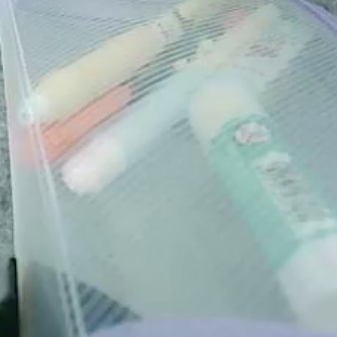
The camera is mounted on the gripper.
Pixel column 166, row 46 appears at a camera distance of 248 millimeters.
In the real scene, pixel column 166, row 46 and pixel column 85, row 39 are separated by 30 millimeters, point to point.
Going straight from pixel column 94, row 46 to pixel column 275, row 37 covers 73 millimeters.
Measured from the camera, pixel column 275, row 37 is 266 millimeters away.
